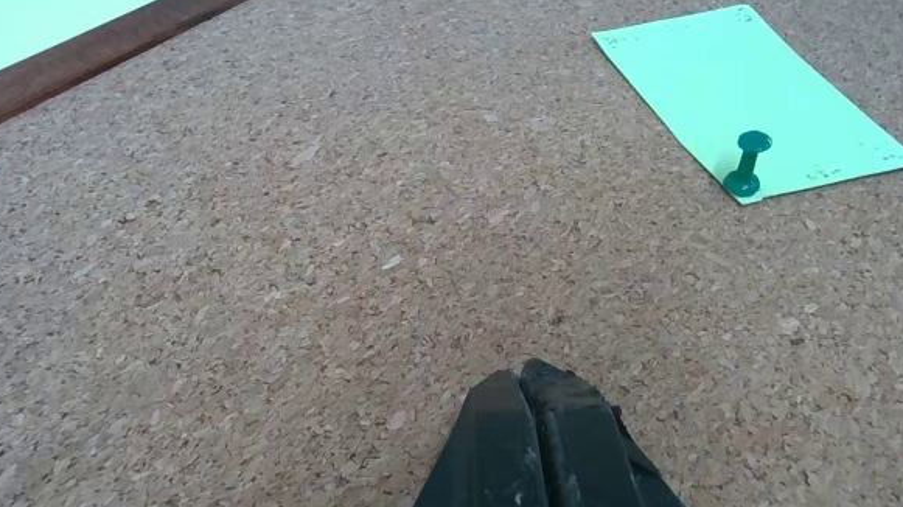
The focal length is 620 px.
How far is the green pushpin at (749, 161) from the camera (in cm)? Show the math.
Real size ≈ 1.4 cm
Endpoints: (737, 196), (760, 132)
Apparent size = √((760 - 737)² + (196 - 132)²) = 68 px
Depth = focal length · real size / apparent size = 620 · 1.4 / 68 = 12.8 cm
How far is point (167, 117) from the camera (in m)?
0.152
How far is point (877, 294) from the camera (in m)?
0.121
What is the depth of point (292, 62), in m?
0.167
